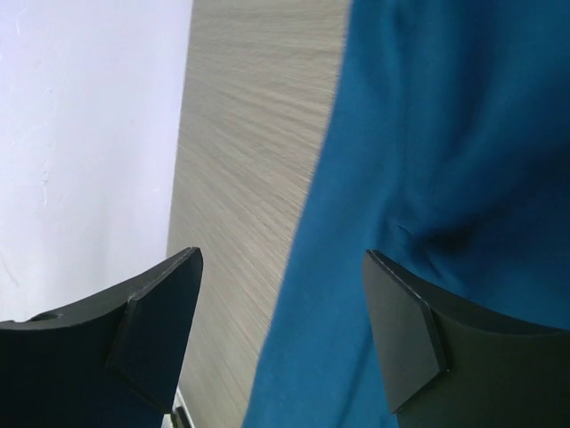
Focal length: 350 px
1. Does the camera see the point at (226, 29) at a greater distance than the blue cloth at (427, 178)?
Yes
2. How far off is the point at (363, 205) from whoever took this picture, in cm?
Approx. 21.5 cm
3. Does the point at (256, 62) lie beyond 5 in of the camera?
Yes
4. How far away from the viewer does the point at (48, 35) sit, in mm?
Approx. 431 mm
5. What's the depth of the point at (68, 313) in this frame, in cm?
Approx. 7.6 cm
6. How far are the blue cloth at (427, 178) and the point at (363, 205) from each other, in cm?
Approx. 4.7 cm
